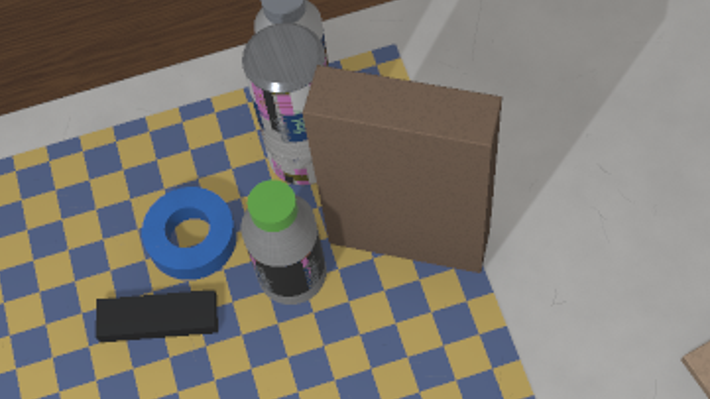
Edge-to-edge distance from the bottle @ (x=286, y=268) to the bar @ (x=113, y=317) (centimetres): 3.0
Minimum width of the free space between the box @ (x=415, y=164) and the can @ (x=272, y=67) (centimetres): 2.2
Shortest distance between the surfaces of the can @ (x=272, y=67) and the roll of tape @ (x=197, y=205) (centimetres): 4.4
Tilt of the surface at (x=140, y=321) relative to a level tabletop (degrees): 1
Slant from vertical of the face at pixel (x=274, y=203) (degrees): 90
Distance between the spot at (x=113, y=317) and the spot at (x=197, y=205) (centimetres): 9.8
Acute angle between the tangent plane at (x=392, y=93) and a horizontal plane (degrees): 0
